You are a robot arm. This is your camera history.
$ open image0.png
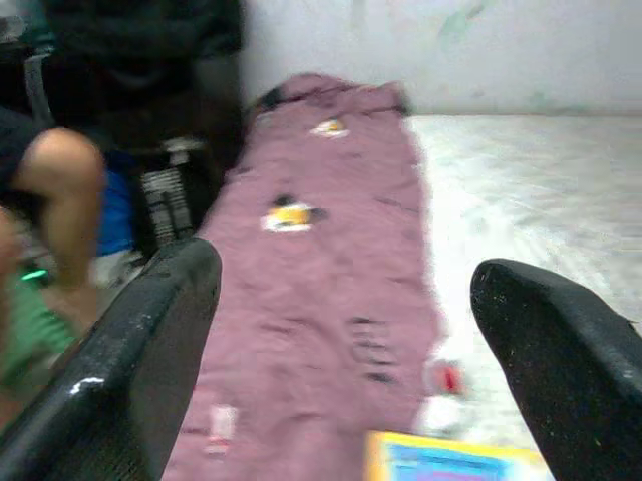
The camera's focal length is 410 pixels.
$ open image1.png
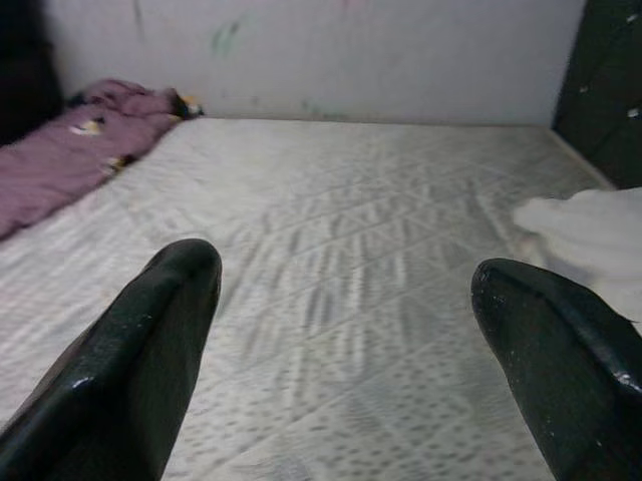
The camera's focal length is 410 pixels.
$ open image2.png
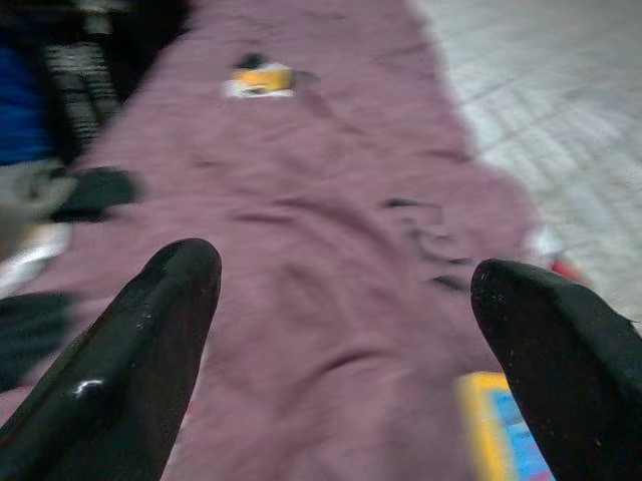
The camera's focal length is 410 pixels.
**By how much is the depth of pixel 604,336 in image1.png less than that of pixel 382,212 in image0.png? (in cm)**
68.8

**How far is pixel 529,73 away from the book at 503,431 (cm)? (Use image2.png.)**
62.4

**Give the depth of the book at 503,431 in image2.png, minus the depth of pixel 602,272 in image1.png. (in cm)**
-28.3

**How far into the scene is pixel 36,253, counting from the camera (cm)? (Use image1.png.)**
75.4

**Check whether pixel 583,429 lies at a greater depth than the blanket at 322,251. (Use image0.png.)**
Nope.

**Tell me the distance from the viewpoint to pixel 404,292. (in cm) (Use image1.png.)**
64.1

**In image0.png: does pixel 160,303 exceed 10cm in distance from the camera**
Nope.

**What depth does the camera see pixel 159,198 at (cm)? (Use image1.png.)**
94.0

